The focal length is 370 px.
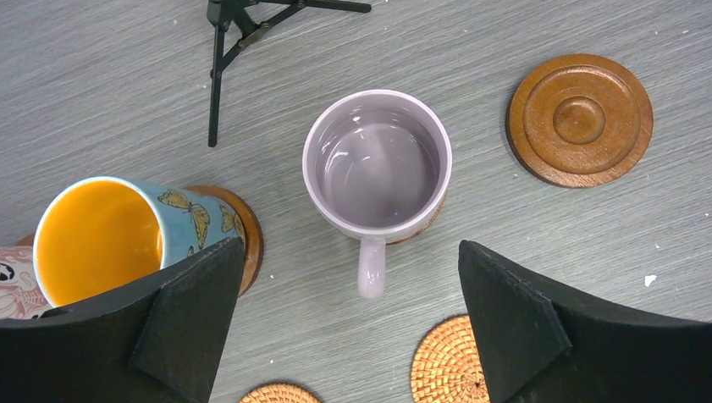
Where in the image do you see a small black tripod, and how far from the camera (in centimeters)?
(218, 69), 29.9 centimeters

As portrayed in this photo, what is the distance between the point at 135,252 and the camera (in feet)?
0.95

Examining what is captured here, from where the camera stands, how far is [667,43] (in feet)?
0.98

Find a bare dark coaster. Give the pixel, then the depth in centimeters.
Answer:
[580,119], 29.6 centimeters

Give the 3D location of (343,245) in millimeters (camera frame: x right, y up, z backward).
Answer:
(-11, -38, -316)

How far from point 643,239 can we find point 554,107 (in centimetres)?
12.8

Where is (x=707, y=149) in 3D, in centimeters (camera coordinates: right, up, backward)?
(28.0, 4.2, -28.9)

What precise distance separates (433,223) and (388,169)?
0.06 metres

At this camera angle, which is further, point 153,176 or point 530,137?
point 153,176

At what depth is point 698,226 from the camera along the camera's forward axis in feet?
0.94

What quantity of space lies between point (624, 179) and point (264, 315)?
0.32 m

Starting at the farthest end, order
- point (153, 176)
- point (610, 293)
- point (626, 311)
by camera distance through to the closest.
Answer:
point (153, 176) → point (610, 293) → point (626, 311)

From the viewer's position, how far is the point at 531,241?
0.30m

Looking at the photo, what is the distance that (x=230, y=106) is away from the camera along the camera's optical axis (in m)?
0.34

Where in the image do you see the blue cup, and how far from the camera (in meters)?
(107,235), 0.259 meters

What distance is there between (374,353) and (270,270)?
0.374 feet

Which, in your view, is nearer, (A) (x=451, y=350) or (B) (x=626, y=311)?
(B) (x=626, y=311)

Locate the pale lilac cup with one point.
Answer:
(377, 163)

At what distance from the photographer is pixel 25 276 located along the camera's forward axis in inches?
10.75

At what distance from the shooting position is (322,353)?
1.021 feet

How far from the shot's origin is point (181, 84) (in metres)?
0.34
